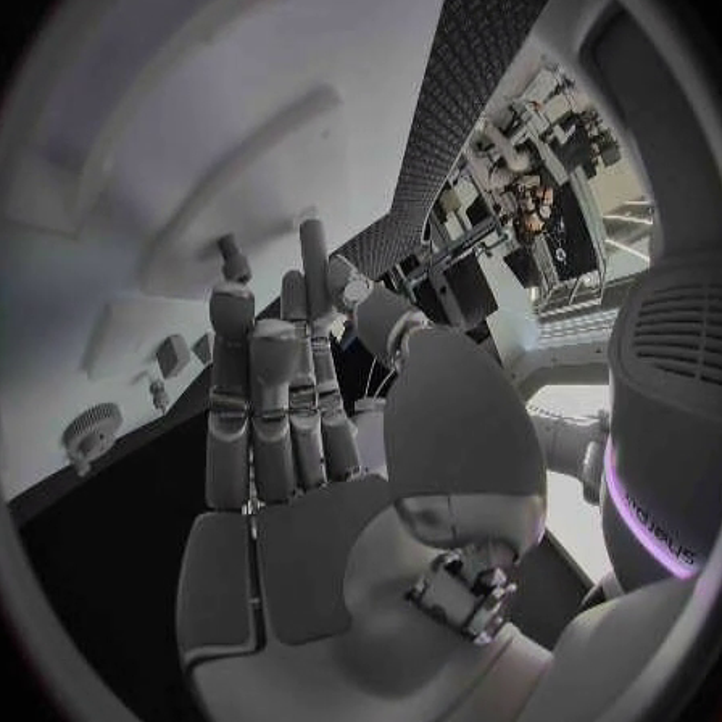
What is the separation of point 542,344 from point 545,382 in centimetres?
69.4

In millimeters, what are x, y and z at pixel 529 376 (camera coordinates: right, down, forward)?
(2234, 181, 2365)

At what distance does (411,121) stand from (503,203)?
2.67 meters

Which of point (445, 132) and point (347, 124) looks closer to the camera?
point (347, 124)

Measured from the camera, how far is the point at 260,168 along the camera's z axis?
6.9 centimetres

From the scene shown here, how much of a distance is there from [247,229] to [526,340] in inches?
137.26

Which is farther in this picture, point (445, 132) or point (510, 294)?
point (510, 294)

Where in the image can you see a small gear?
[92, 427]

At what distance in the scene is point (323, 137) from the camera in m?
0.08

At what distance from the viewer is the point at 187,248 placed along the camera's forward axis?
7.5 centimetres

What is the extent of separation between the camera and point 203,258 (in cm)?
8.8

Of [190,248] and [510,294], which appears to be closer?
[190,248]

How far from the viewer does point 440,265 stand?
105.0 cm

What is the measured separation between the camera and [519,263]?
2.12m

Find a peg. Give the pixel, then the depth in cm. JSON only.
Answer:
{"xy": [231, 257], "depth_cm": 8.8}

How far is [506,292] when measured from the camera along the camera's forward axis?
2.49m

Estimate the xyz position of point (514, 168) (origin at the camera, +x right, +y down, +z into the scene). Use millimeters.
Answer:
(1317, -1311, 1282)

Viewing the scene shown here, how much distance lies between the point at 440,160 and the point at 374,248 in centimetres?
15.1

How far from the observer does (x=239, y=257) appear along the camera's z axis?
89 mm
